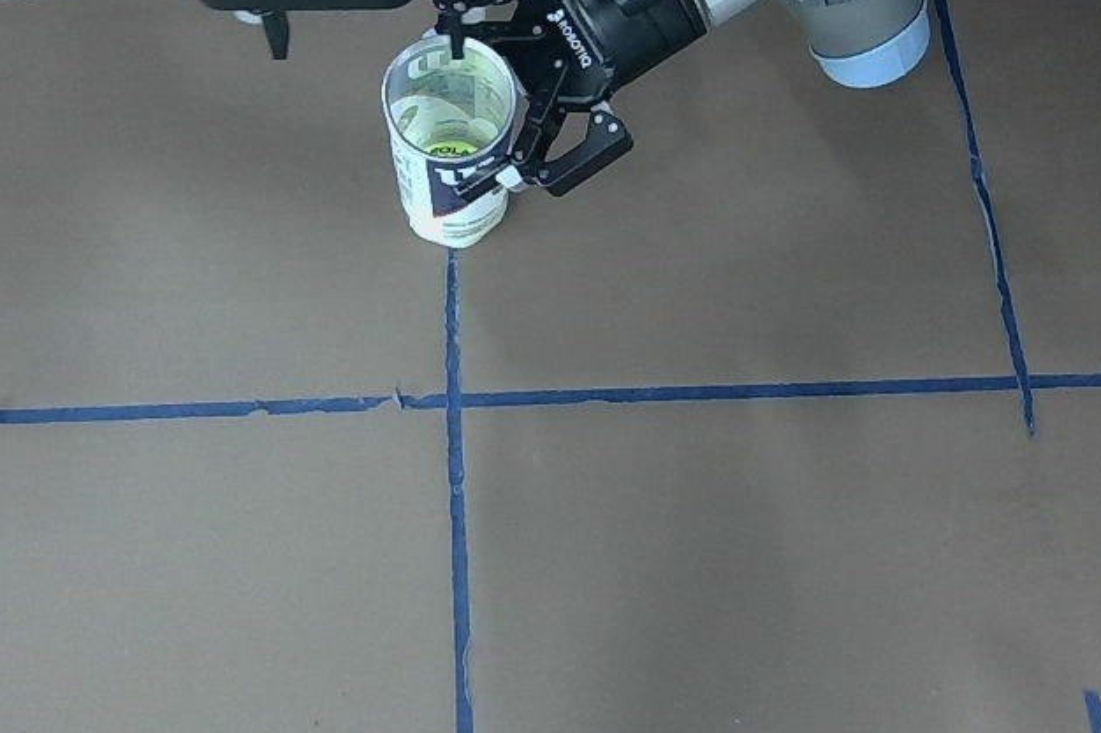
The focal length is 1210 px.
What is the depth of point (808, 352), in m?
0.86
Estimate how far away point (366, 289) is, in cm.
86.7
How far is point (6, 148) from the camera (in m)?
0.89
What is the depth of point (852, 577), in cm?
79.7
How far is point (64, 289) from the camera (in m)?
0.85
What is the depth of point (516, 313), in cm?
86.2
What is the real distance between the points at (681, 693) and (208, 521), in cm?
32.3
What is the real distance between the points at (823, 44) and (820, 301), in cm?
19.9
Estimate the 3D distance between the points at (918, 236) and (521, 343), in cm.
30.9
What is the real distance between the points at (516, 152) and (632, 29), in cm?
9.6
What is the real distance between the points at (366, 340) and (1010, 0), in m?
0.59
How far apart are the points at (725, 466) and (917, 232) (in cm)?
23.8
